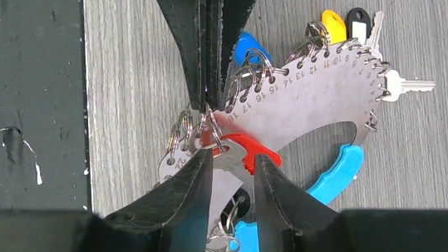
Q: In a photo editor, should I drag the light blue grip @ (340, 175) left or right to bring it horizontally closer to the red key @ (236, 145)?
A: left
Q: After a horizontal flip of the image, would the red key @ (236, 145) sit on the right side of the light blue grip @ (340, 175)?
A: yes
